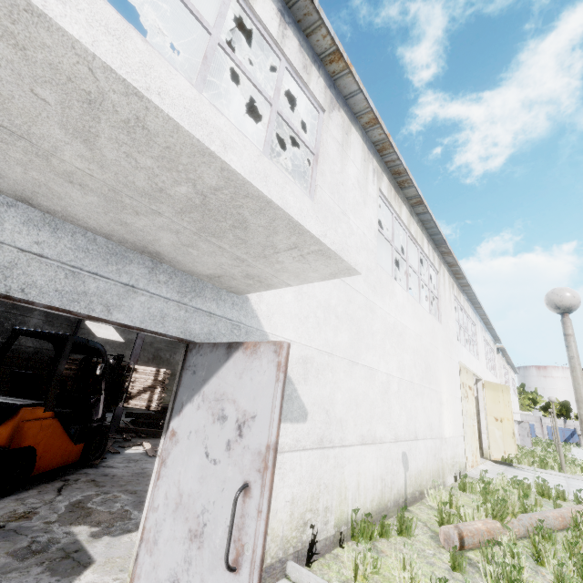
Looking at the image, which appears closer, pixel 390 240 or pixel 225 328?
pixel 225 328

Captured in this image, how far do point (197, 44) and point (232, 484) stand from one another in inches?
292

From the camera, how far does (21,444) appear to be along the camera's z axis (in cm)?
425

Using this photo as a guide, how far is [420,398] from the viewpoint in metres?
7.64

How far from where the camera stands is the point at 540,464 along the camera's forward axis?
14.2 m

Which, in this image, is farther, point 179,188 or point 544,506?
point 544,506

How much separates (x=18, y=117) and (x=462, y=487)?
10849 mm

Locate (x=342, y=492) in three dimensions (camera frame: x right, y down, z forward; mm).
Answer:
(755, 3001, 4355)

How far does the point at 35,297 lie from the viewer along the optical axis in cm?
192

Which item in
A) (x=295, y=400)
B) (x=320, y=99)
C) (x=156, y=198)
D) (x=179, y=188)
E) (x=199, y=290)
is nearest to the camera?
(x=179, y=188)

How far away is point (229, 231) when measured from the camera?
195 centimetres

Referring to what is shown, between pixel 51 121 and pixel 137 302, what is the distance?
4.75 feet

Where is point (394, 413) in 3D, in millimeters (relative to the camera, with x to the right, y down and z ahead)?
(2213, 2603, 6238)

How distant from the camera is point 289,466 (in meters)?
3.56

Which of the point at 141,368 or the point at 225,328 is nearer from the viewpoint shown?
the point at 225,328

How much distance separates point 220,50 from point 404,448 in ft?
25.6

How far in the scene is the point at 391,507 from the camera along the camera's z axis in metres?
5.55

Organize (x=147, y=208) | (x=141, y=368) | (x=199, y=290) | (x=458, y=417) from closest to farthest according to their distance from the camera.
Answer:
(x=147, y=208)
(x=199, y=290)
(x=141, y=368)
(x=458, y=417)

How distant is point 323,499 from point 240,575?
9.18 ft

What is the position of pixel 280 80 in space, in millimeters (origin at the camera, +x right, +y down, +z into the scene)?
(-177, -3281, 4535)

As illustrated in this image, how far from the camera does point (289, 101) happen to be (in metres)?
6.55

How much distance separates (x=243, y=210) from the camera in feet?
5.59

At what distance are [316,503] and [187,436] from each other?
2568 millimetres
